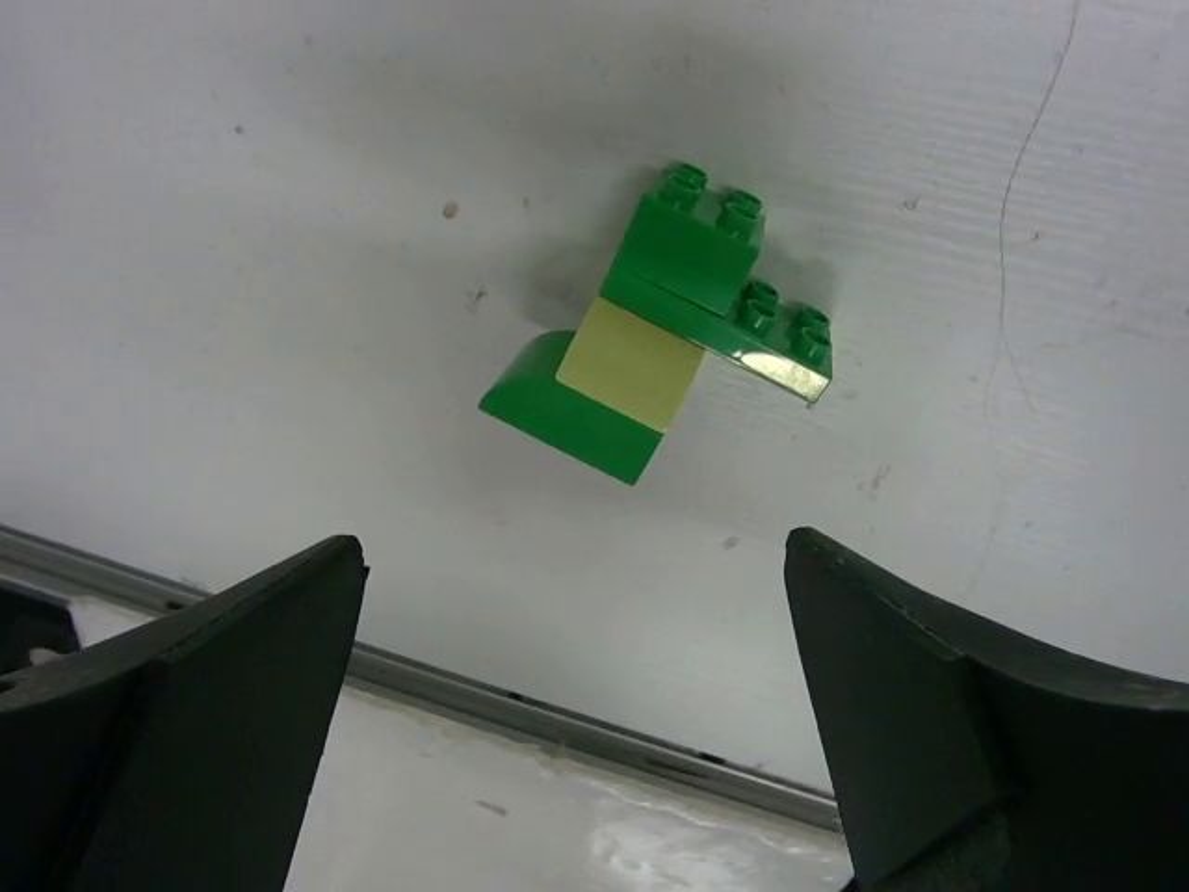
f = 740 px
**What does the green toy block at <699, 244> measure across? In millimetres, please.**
around 31mm

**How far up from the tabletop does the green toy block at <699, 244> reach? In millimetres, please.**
around 33mm

